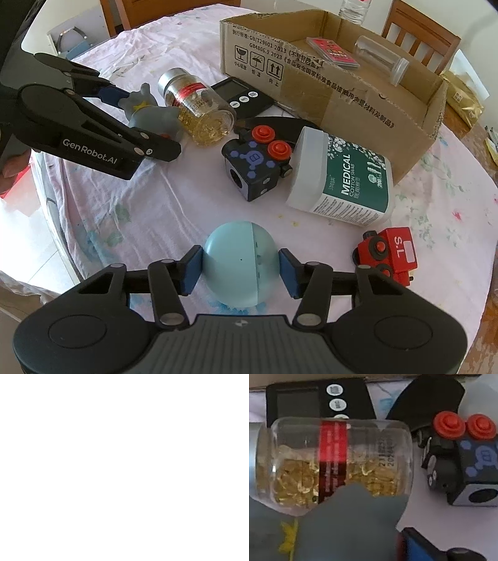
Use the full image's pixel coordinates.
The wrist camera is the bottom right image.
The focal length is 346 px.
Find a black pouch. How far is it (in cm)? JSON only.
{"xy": [431, 393], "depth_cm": 22.5}
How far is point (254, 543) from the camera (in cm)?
12.7
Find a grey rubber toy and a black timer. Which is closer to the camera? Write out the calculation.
Grey rubber toy: pixel (322, 553), depth ≈ 12.5 cm
Black timer: pixel (322, 404), depth ≈ 22.0 cm
Depths: 12.5 < 22.0
Closer to the camera: grey rubber toy
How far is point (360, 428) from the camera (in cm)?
16.0
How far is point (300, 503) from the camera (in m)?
0.16
